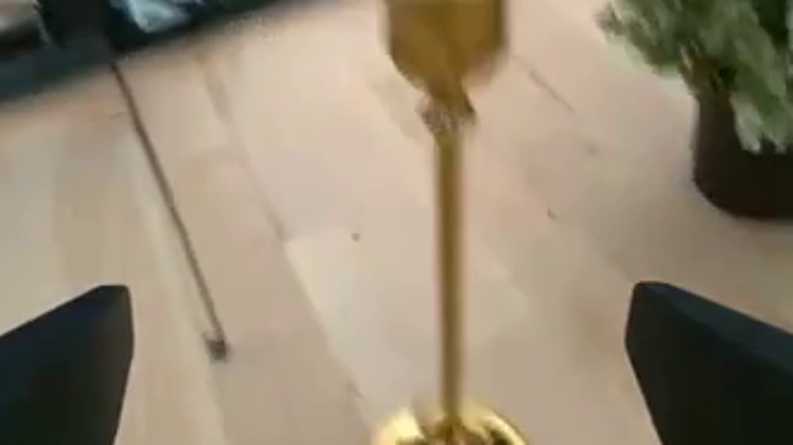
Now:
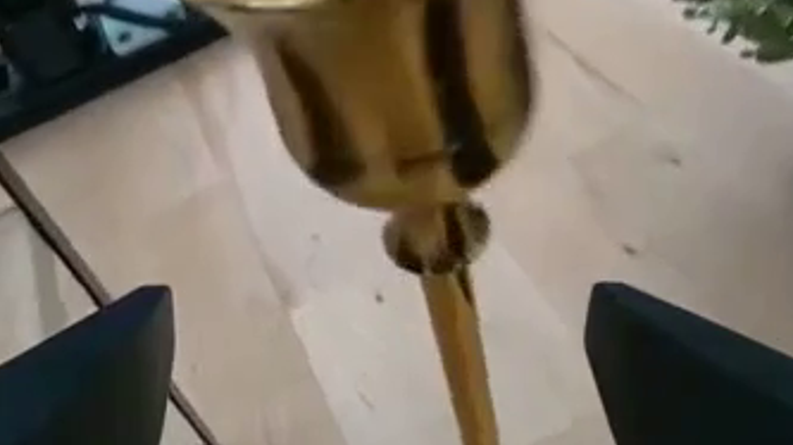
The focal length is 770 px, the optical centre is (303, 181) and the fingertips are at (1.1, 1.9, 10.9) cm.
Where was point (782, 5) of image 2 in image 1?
[670, 40]
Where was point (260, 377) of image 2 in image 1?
[261, 293]
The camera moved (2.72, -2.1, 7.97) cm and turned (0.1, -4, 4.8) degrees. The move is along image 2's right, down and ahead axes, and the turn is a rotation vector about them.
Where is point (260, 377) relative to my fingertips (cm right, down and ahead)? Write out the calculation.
In image 1: (261, 293)
Lens distortion: small
Corrected for the turn = (261, 293) rotated by (-0.1, 4, -4.8) degrees = (324, 295)
Shift in y = 295 - 377 = -82 px
Pixels from centre = 295 - 181 = 114 px
Depth = (focal length * move down - pixels from centre * move ahead) / shift = (770 * (-2.1) - 114 * 7.97) / (-82) = (-1617 - 908.58) / (-82) = -2525.58 / (-82) = 30.8 cm
Right of the camera = (x - centre x) * depth / focal length = (260 - 303) * 30.8 / 770 = -1.7 cm
Down from the camera = (y - centre y) * depth / focal length = (377 - 181) * 30.8 / 770 = 7.8 cm
Offset = (right, down, depth) - fingertips = (-1.7, 7.8, 30.8) - (1.1, 1.9, 10.9) = (-2.8, 5.9, 19.9) cm
If I closed now, would that point be between the fingertips? no
